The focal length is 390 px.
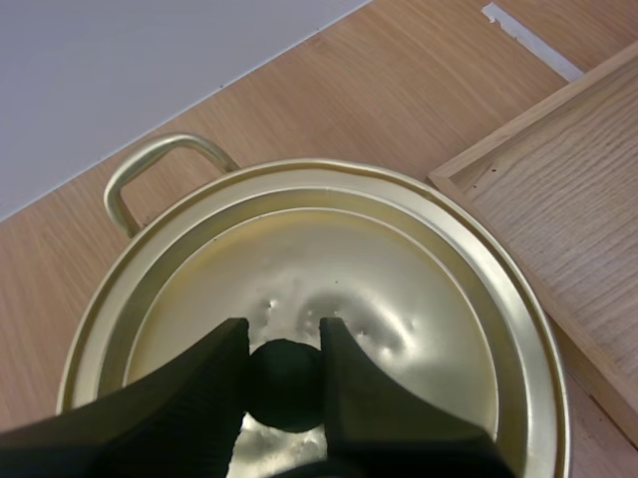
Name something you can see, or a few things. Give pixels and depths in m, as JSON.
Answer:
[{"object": "knob", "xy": [286, 382], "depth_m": 0.111}]

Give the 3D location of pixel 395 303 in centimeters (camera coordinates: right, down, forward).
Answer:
(2.5, 2.3, 13.9)

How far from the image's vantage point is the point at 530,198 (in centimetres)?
21.2

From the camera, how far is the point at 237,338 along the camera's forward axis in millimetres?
111

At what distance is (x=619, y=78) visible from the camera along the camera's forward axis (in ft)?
0.747

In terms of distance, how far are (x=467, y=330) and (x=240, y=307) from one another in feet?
0.267

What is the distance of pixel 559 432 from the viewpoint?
0.117 metres

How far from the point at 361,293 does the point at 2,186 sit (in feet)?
0.863

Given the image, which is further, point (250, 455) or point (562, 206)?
point (562, 206)

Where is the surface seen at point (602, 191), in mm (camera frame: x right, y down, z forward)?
(150, -25, 209)

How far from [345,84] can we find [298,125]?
0.045 m

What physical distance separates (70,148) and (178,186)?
8.7 cm

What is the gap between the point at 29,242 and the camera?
248 millimetres

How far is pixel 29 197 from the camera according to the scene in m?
0.256

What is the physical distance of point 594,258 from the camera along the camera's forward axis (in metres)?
0.198

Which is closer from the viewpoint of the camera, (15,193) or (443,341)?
(443,341)

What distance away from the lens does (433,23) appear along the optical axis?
27.3cm

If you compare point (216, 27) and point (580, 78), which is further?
point (216, 27)
